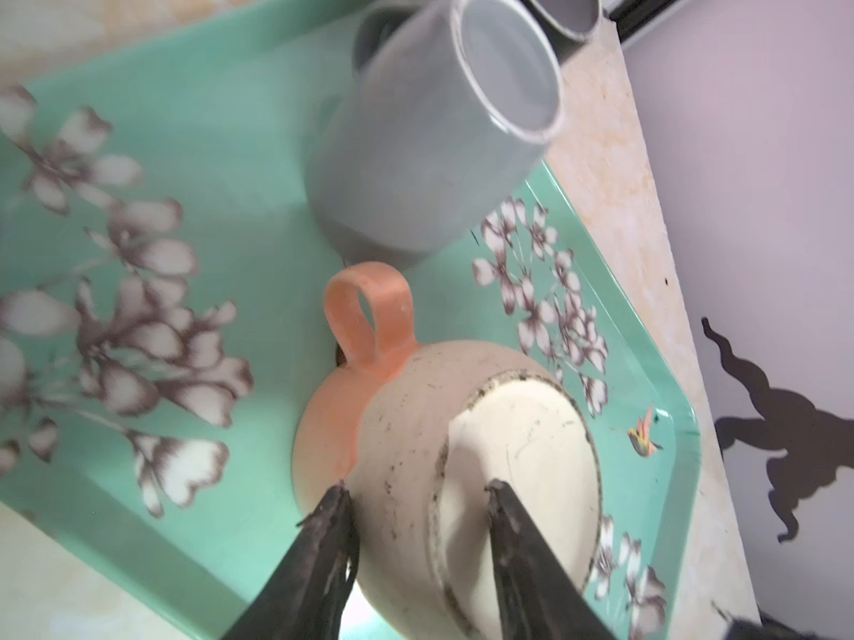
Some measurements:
how much do we translate the arm in the plane at right angles to the fingers to target the mug near (444, 125)
1.0 centimetres right; 8.4 centimetres up.
Is the tray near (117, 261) left or right of the robot hand?
Left.
How far ahead of the fingertips, along the approach axis, is the tray?
6.8 centimetres.
From the camera's perspective on the wrist, up or down to point at the tray?
Up.
